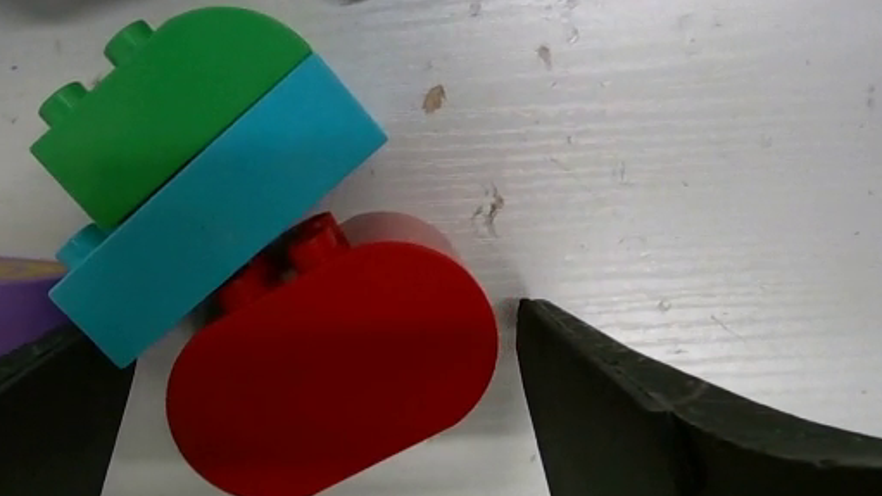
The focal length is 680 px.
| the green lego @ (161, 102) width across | 23 mm. |
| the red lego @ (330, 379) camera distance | 121 mm. |
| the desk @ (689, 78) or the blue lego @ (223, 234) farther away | The desk. |
